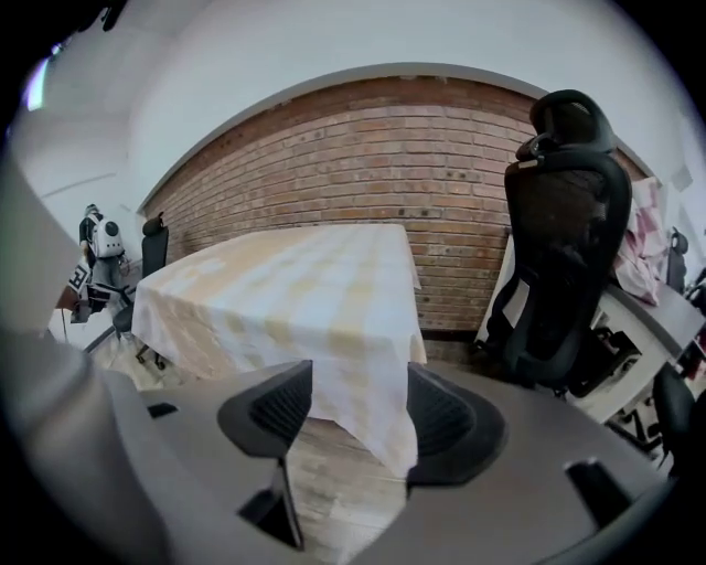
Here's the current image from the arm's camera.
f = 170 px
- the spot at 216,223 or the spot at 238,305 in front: the spot at 238,305
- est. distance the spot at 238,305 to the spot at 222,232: 55.6 inches
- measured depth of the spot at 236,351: 6.2 inches
